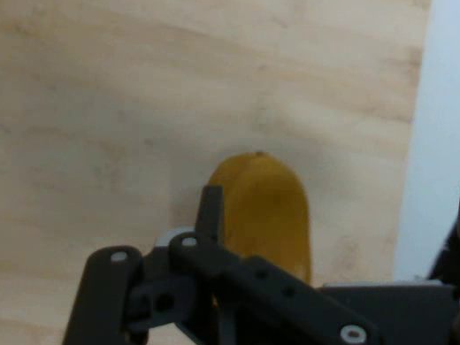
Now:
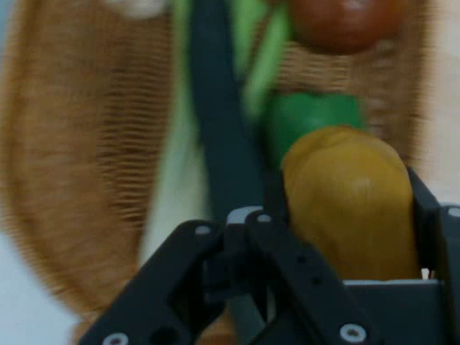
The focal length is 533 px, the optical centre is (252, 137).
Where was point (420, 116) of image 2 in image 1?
out of view
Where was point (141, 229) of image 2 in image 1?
out of view
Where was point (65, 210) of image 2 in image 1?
out of view
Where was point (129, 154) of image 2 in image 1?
out of view
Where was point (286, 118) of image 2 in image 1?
out of view
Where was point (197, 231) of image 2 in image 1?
on the gripper
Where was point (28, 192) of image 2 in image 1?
out of view
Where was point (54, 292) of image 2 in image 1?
out of view
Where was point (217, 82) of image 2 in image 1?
out of view
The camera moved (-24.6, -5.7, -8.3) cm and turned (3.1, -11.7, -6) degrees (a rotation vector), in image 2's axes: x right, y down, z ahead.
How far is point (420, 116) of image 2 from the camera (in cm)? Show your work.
In image 1: out of view, so can't triangulate
Estimated depth ≈ 33.4 cm
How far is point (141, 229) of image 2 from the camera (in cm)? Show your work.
In image 1: out of view, so can't triangulate
Estimated depth ≈ 37.8 cm
